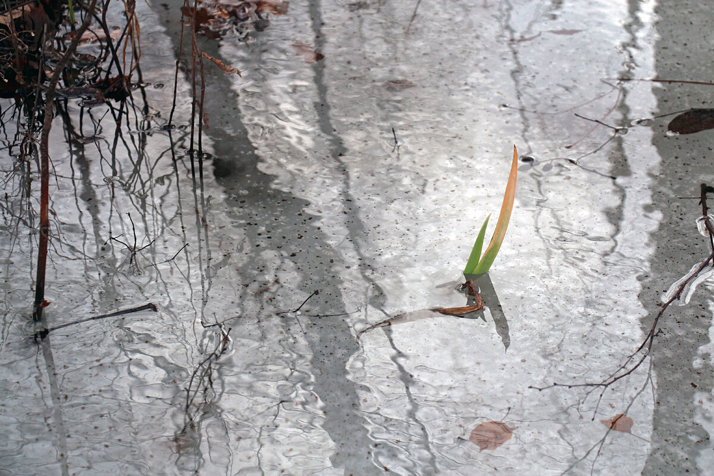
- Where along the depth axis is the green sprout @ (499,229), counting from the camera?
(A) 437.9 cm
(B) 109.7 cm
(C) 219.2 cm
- (B) 109.7 cm
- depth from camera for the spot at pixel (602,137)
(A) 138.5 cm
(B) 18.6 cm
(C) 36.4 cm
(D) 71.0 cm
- (A) 138.5 cm
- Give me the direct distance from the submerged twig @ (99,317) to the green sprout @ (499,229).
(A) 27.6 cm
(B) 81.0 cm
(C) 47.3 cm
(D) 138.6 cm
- (C) 47.3 cm
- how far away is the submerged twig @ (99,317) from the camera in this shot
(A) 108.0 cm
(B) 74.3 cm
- (A) 108.0 cm
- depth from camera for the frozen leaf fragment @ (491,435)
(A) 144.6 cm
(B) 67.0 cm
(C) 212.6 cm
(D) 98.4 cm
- (D) 98.4 cm
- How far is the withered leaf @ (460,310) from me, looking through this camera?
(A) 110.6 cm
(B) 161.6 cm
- (A) 110.6 cm
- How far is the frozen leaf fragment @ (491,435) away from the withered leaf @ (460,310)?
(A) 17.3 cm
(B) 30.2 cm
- (A) 17.3 cm
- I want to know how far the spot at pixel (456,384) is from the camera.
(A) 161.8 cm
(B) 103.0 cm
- (B) 103.0 cm
